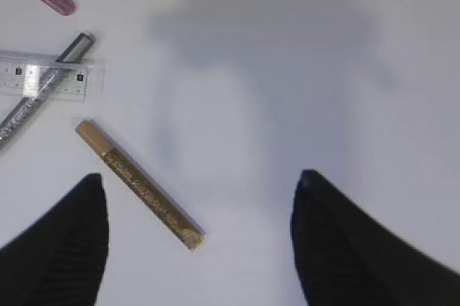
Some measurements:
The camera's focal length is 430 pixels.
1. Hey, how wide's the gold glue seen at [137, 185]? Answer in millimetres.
16 millimetres
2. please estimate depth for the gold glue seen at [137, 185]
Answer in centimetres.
33.0 centimetres
